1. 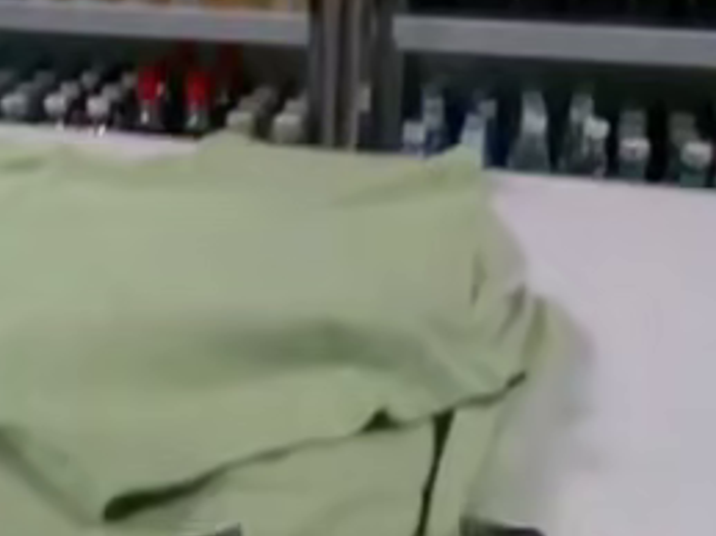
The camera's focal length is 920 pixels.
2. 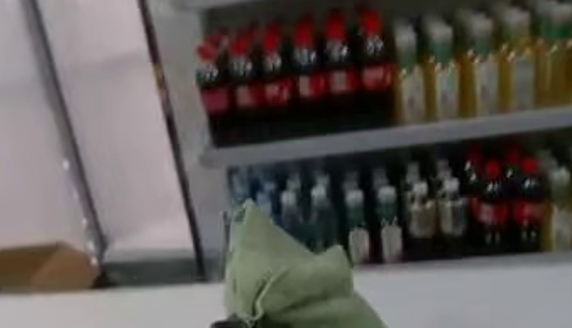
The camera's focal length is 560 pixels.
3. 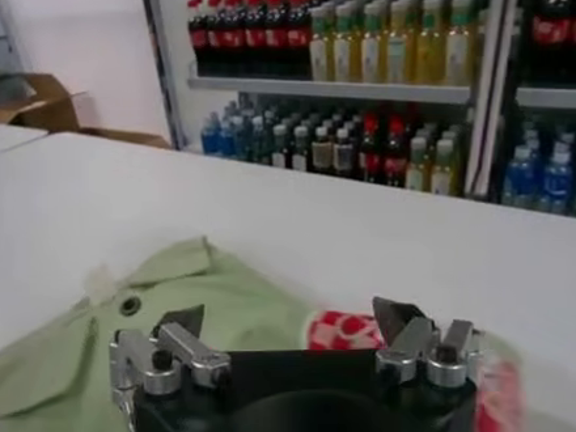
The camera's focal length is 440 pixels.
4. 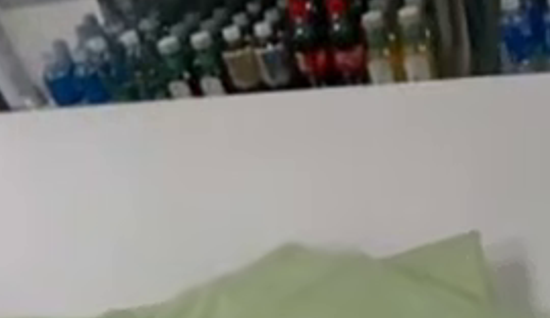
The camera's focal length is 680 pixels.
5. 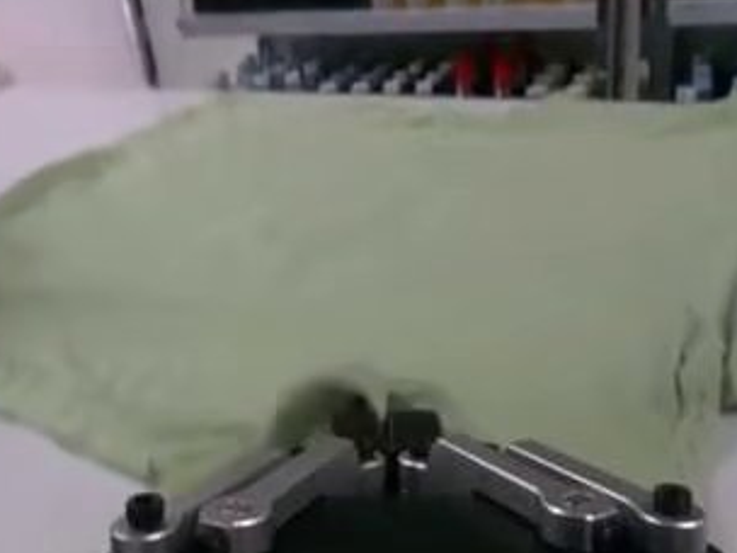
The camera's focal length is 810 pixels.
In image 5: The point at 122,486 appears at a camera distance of 0.343 meters.
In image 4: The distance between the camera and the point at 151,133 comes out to 0.530 meters.
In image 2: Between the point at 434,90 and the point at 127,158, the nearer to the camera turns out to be the point at 434,90.
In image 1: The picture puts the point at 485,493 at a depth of 0.296 meters.
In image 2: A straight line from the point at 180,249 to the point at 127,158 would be 0.396 meters long.
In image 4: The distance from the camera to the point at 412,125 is 0.422 meters.
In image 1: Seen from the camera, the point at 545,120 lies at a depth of 1.360 meters.
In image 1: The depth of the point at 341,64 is 1.195 meters.
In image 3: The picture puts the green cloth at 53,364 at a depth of 0.295 meters.
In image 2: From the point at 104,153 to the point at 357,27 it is 1.130 meters.
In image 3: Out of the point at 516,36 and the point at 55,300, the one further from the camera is the point at 516,36.
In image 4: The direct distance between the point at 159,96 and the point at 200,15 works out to 0.199 meters.
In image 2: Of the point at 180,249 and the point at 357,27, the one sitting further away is the point at 180,249.
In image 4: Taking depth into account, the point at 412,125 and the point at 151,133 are 0.204 meters apart.
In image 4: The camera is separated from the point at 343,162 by 0.413 meters.
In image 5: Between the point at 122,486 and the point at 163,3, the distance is 2.348 meters.
